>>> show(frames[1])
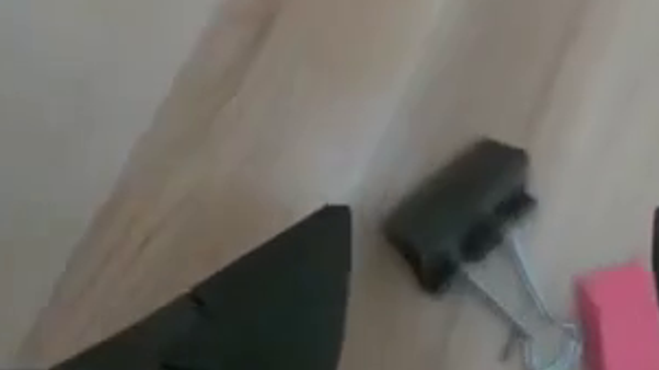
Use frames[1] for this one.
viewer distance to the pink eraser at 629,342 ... 6.8 inches
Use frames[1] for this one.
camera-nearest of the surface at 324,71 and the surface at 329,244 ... The surface at 329,244
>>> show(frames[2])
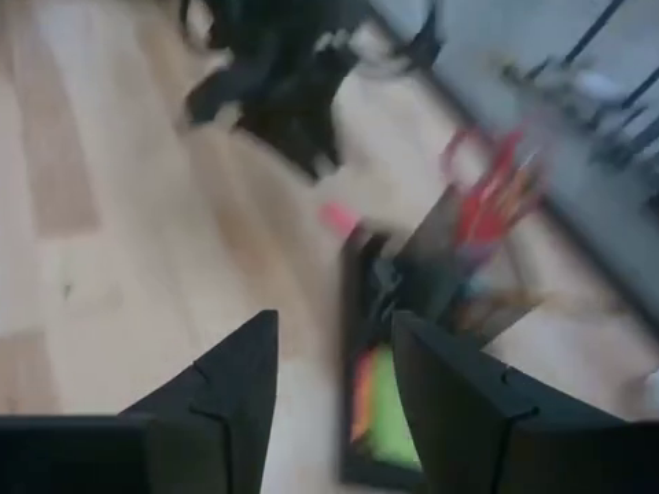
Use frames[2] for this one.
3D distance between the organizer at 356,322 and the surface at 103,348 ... 7.6 inches
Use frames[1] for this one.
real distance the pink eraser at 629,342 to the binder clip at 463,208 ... 2.3 inches
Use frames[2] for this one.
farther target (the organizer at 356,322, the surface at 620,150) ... The surface at 620,150
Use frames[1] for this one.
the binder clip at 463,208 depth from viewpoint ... 6.1 inches
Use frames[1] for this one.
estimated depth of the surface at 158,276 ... 5.8 inches
